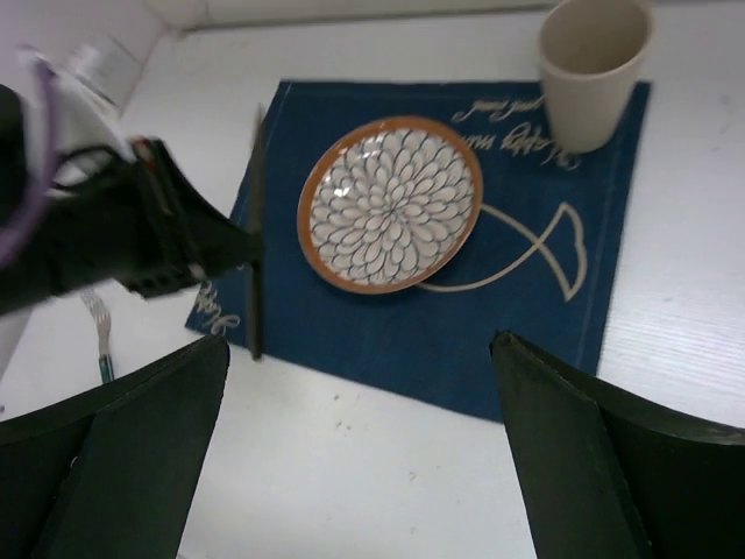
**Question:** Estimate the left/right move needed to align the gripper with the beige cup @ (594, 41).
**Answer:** 20.0 centimetres to the right

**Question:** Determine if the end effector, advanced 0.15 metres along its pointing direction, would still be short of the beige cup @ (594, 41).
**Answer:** yes

